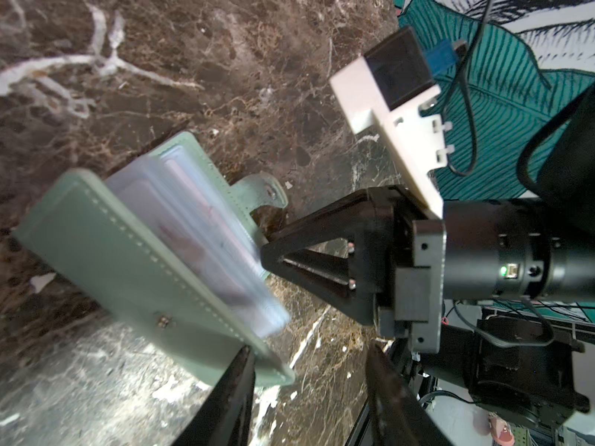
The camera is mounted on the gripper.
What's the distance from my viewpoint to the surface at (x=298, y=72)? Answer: Estimated at 22.0 cm.
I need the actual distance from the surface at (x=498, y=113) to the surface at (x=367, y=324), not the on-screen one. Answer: About 44.9 cm, straight-line.
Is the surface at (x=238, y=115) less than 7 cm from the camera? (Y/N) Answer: N
